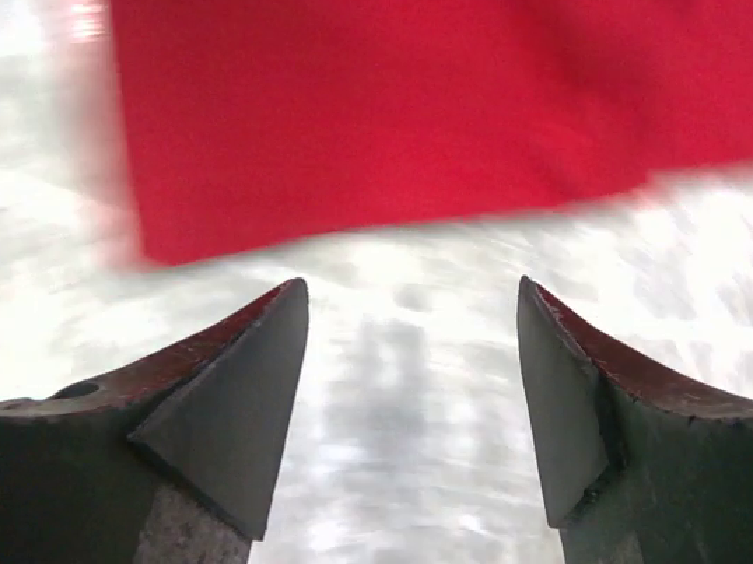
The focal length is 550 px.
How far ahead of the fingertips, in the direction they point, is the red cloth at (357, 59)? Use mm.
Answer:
108mm more.
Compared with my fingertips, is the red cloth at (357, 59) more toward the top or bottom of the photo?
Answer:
The red cloth at (357, 59) is nearer the top of the photo than the fingertips.
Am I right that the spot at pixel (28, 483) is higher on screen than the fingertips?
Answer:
No.
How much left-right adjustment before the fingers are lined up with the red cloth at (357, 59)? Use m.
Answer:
0.024m left, more or less.
